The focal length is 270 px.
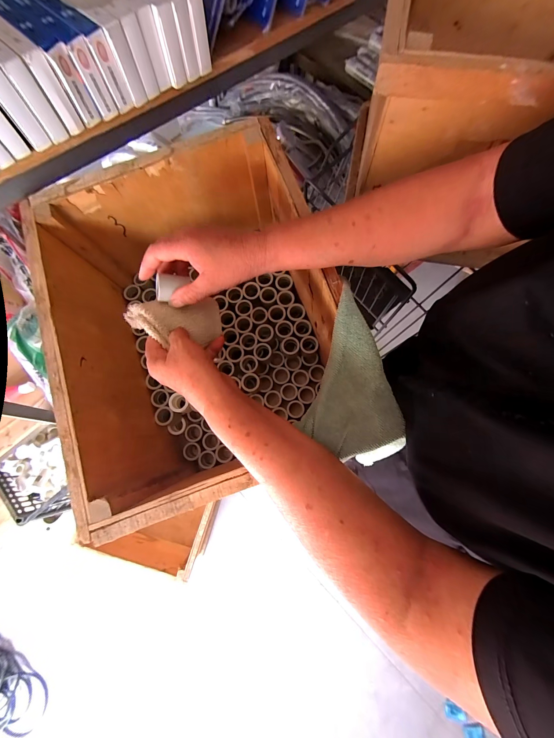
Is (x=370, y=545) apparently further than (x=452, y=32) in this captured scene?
No

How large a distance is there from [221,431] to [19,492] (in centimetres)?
109.5

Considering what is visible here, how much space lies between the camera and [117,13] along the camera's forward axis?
0.30 m

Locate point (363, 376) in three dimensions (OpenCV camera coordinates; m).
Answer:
(0.087, 0.008, 0.268)

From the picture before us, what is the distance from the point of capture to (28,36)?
0.927 feet

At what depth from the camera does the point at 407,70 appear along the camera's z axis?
0.24 m

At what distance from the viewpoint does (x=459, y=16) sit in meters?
0.39

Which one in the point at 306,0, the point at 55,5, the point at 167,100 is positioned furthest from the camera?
the point at 306,0

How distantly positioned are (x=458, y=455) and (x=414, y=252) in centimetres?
19.9

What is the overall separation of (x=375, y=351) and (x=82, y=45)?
1.494 feet

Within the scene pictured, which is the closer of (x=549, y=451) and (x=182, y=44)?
(x=549, y=451)

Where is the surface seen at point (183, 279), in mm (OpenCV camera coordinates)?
(-111, -107, 317)

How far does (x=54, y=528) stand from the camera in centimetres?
109.1

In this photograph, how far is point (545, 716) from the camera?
0.12 m

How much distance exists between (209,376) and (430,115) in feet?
1.19

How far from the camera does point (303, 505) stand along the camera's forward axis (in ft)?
0.66

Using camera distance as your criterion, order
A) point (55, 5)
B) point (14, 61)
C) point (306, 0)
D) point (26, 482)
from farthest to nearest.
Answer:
point (26, 482)
point (306, 0)
point (55, 5)
point (14, 61)

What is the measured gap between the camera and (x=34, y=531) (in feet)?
3.46

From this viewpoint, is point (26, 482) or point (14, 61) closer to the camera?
point (14, 61)

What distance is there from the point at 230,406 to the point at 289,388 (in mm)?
295

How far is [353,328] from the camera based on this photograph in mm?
277

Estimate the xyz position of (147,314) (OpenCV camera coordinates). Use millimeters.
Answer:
(-147, -62, 303)

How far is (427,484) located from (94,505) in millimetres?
314
